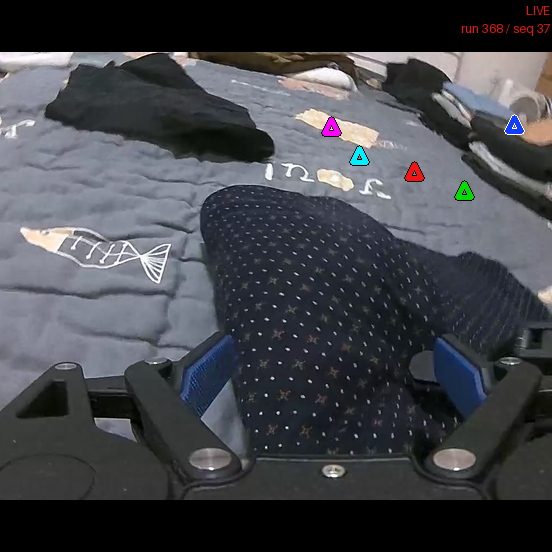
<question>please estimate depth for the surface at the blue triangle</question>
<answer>The surface at the blue triangle sits 106.3 centimeters from the camera.</answer>
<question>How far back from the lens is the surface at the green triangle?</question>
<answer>The picture puts the surface at the green triangle at a depth of 72.8 centimeters.</answer>
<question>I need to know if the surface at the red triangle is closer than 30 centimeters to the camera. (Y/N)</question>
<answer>N.</answer>
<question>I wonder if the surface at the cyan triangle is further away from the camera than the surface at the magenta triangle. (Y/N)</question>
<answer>N.</answer>
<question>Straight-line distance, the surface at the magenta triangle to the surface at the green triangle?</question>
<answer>Between the surface at the magenta triangle and the surface at the green triangle, the distance is 34.9 centimeters.</answer>
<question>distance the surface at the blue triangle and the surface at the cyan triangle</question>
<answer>In the real scene, the surface at the blue triangle and the surface at the cyan triangle are separated by 69.7 centimeters, point to point.</answer>
